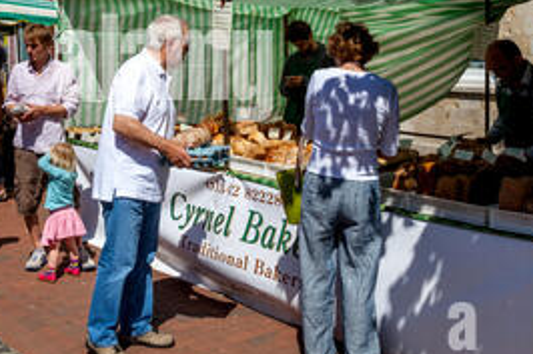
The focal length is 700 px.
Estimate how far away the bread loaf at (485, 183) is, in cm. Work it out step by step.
Edge pixels: (489, 166), (481, 205)
True span ≈ 21.7 cm
Apparent span = sqrt((489 - 481)^2 + (205 - 166)^2) = 40 px
Depth = focal length * true span / apparent span = 700 * 21.7 / 40 = 379.8 cm
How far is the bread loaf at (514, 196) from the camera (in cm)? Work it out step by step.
Edge pixels: (514, 176), (514, 211)
True span ≈ 17.4 cm
Apparent span = 211 - 176 = 35 px
Depth = focal length * true span / apparent span = 700 * 17.4 / 35 = 348.0 cm
